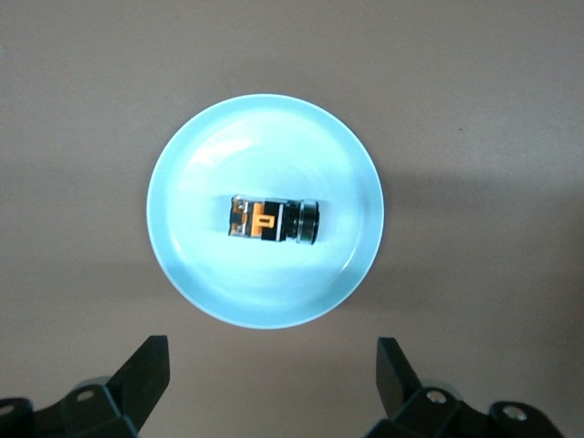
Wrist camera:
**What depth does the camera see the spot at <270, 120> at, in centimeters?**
It's roughly 27.3 cm from the lens.

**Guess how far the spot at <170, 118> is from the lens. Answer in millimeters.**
Around 282 mm.

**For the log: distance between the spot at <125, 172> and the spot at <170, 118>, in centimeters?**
The distance is about 5.8 cm.

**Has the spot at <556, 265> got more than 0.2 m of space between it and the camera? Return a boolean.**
True

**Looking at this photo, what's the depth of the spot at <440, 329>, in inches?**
Close to 12.4 in.

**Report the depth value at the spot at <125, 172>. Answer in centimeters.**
About 28.8 cm.

